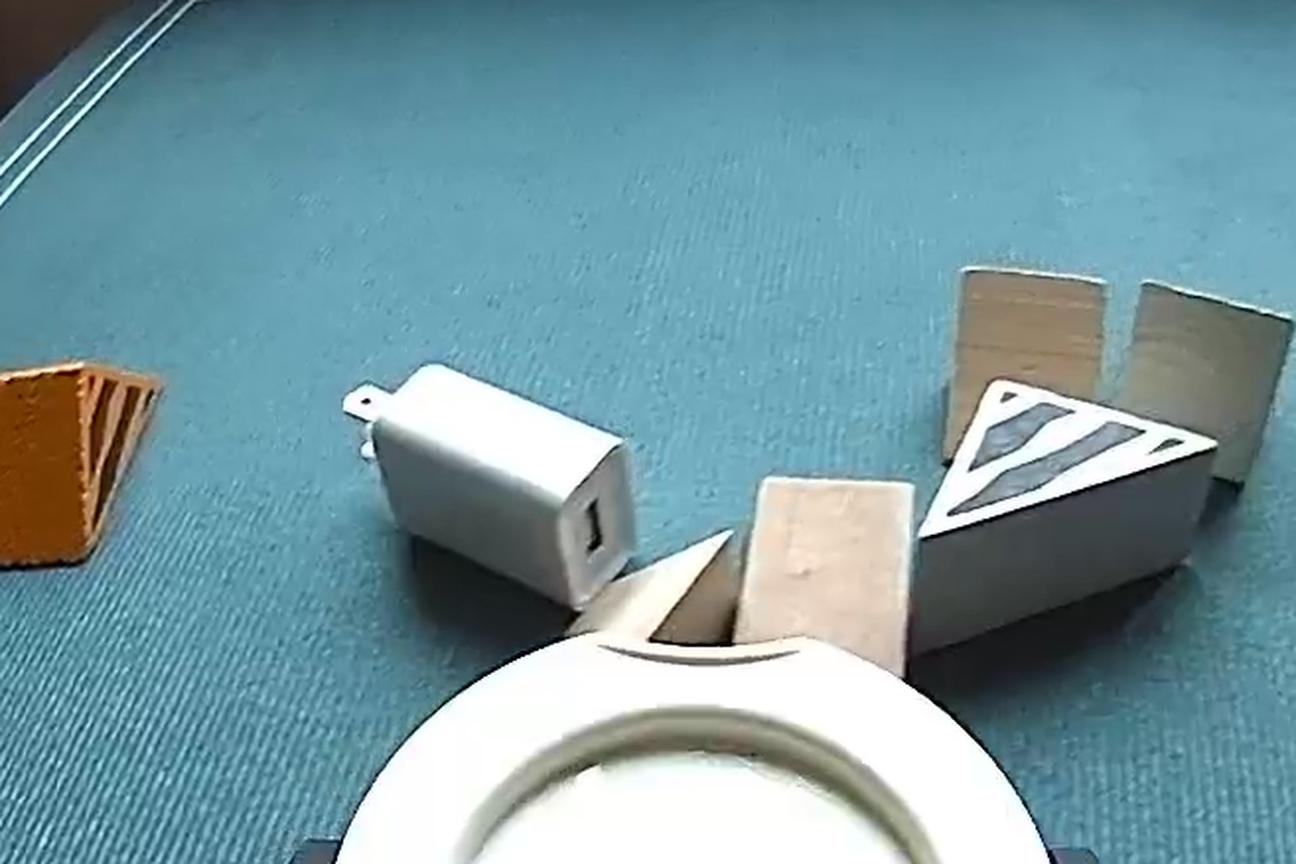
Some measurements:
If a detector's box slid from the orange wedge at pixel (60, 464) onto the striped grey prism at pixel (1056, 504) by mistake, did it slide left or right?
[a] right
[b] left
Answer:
a
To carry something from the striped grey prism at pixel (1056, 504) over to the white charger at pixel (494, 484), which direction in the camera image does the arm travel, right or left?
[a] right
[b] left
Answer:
b
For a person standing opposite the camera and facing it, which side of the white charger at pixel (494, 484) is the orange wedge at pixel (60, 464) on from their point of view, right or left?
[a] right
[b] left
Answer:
a
